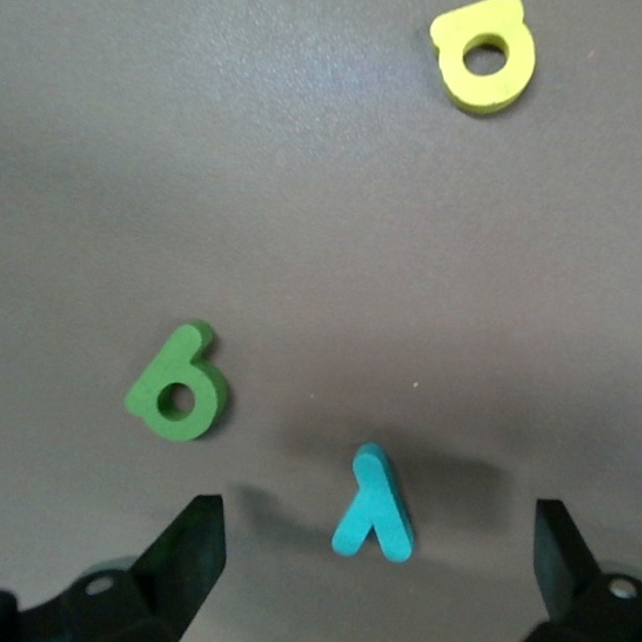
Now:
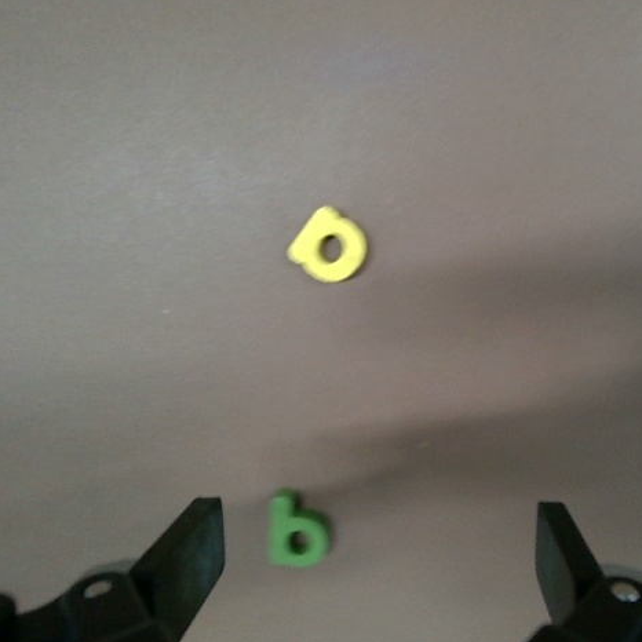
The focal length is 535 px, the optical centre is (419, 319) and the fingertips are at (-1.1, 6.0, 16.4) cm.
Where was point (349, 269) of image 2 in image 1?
[492, 95]
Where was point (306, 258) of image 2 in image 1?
[448, 50]
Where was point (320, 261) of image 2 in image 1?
[463, 66]
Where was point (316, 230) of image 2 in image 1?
[480, 20]
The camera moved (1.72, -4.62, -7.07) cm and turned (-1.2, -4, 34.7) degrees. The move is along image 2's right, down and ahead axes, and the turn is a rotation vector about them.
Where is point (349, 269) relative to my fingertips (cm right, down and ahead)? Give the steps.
Match in image 1: (492, 95)
Lens distortion: small
Corrected for the turn = (492, 95) rotated by (1.2, 4, -34.7) degrees = (383, 69)
Disparity in y = 69 - 269 = -200 px
Pixels from centre = 69 - 319 = -250 px
Depth = (focal length * move down - pixels from centre * move ahead) / disparity = (535 * (-4.62) - (-250) * (-7.07)) / (-200) = (-2471.7 - 1767.5) / (-200) = -4239.2 / (-200) = 21.2 cm
Right of the camera = (x - centre x) * depth / focal length = (349 - 419) * 21.2 / 535 = -2.8 cm
Down from the camera = (y - centre y) * depth / focal length = (269 - 319) * 21.2 / 535 = -2.0 cm
Offset = (right, down, depth) - fingertips = (-2.8, -2.0, 21.2) - (-1.1, 6.0, 16.4) = (-1.7, -8.0, 4.8) cm
If I closed now, would that point be between the fingertips? no
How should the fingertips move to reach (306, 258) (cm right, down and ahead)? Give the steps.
Match in image 1: (448, 50)
Lens distortion: small
Corrected for the turn = (448, 50) rotated by (1.2, 4, -34.7) degrees = (321, 58)
Disparity in y = 58 - 258 = -200 px
Pixels from centre = 58 - 319 = -261 px
Depth = (focal length * move down - pixels from centre * move ahead) / disparity = (535 * (-4.62) - (-261) * (-7.07)) / (-200) = (-2471.7 - 1845.27) / (-200) = -4316.97 / (-200) = 21.6 cm
Right of the camera = (x - centre x) * depth / focal length = (306 - 419) * 21.6 / 535 = -4.6 cm
Down from the camera = (y - centre y) * depth / focal length = (258 - 319) * 21.6 / 535 = -2.5 cm
Offset = (right, down, depth) - fingertips = (-4.6, -2.5, 21.6) - (-1.1, 6.0, 16.4) = (-3.5, -8.5, 5.2) cm
If I closed now, would that point be between the fingertips? no
